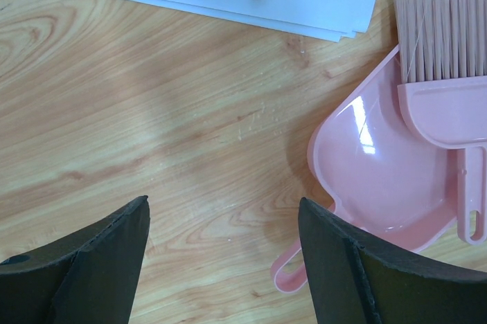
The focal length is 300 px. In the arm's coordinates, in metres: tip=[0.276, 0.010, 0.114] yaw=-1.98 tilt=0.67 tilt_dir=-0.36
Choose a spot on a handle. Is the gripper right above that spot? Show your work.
Handle: at (474, 158)
Going straight down, the gripper lands at: (228, 161)
Gap right in the picture ~ 0.192 m
Gap up in the picture ~ 0.010 m
Picture right, in the arm's axes = (cos(yaw), sin(yaw)) = (cos(-1.98), sin(-1.98)) = (-0.398, -0.917)
Picture up, in the arm's axes = (-sin(yaw), cos(yaw)) = (0.917, -0.398)
Move = gap right * picture right + gap up * picture up = 0.192 * (-0.398, -0.917) + 0.010 * (0.917, -0.398) = (-0.067, -0.180) m
Target = tip + move = (0.276, 0.010) + (-0.067, -0.180) = (0.209, -0.170) m
Length of the move = sqrt((-0.067)**2 + (-0.180)**2) = 0.192 m
Lined up (within 0.02 m)? 0.192 >= 0.02, so no
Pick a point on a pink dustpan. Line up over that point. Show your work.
Pink dustpan: at (385, 173)
Going straight down, the gripper lands at: (228, 161)
Gap right in the picture ~ 0.134 m
Gap up in the picture ~ -0.007 m
Picture right, in the arm's axes = (cos(yaw), sin(yaw)) = (cos(-1.98), sin(-1.98)) = (-0.398, -0.917)
Picture up, in the arm's axes = (-sin(yaw), cos(yaw)) = (0.917, -0.398)
Move = gap right * picture right + gap up * picture up = 0.134 * (-0.398, -0.917) + (-0.007) * (0.917, -0.398) = (-0.060, -0.120) m
Target = tip + move = (0.276, 0.010) + (-0.060, -0.120) = (0.216, -0.110) m
Length of the move = sqrt((-0.060)**2 + (-0.120)**2) = 0.134 m
Lined up before the move (within 0.02 m)? 0.134 >= 0.02, so no
